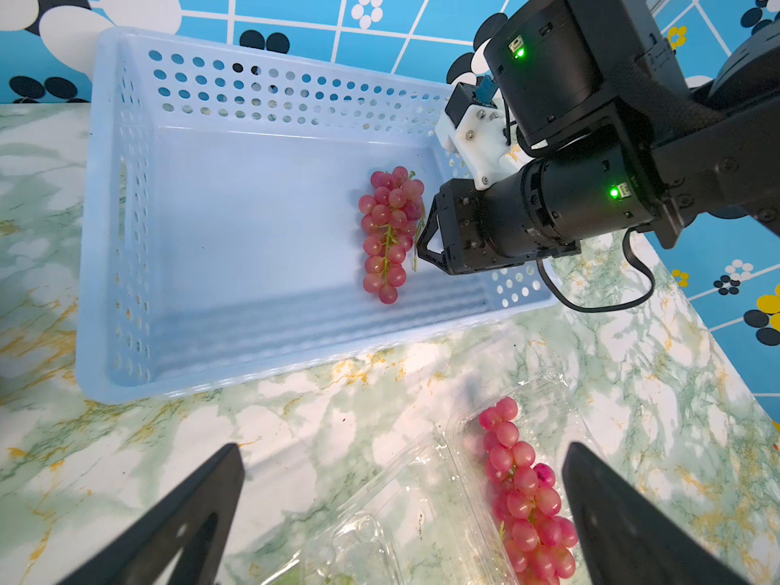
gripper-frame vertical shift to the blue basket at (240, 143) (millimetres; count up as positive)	+49
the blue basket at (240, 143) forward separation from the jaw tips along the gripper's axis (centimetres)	29
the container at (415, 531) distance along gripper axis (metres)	0.08
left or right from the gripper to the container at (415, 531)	right
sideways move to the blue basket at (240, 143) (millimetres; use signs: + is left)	+160
